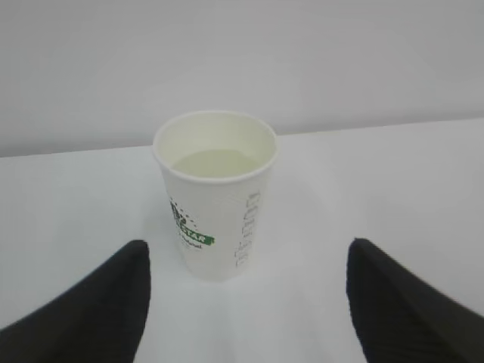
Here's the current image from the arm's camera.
The length of the cup at x=215, y=218 is what?

Looks like 12.2 cm.

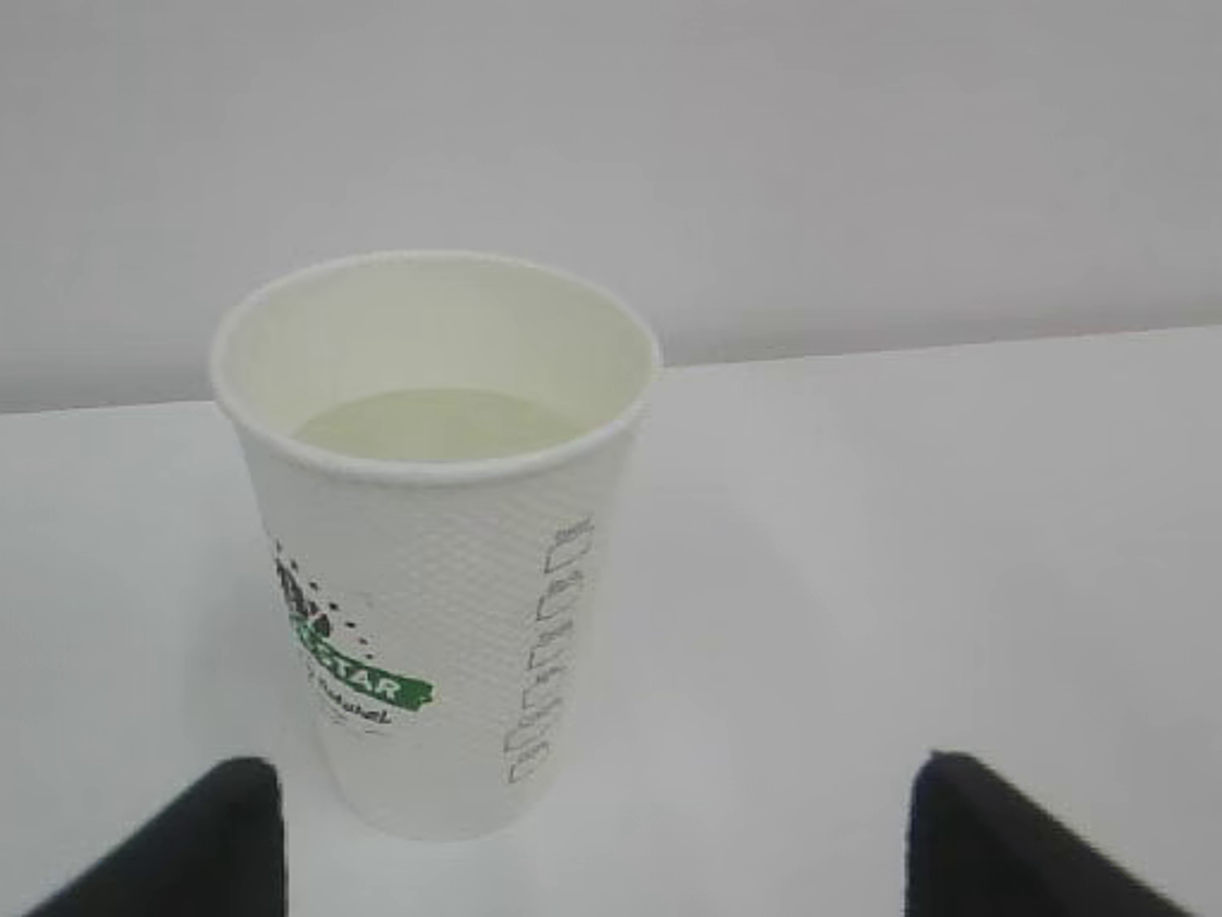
The length of the paper cup at x=437, y=538 is what?

Looks like 12.2 cm.

